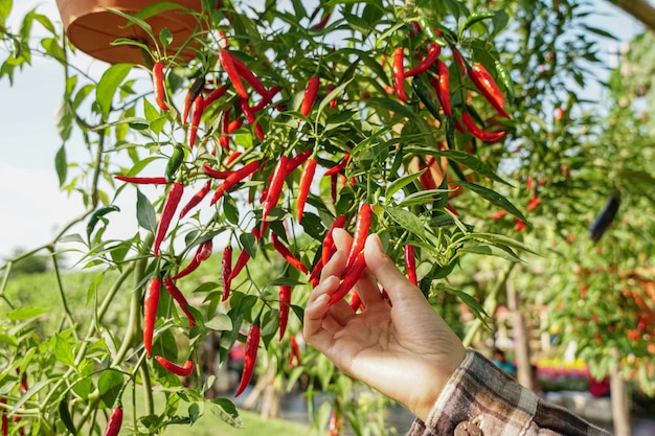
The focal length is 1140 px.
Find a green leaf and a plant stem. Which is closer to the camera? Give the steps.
Green leaf: at (472, 164), depth ~ 94.7 cm
Plant stem: at (489, 304), depth ~ 163.0 cm
Comparison: 94.7 < 163.0
Closer to the camera: green leaf
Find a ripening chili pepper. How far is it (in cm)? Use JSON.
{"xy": [151, 312], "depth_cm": 96.9}
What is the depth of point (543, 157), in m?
1.535
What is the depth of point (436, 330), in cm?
91.2
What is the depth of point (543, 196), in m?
1.587
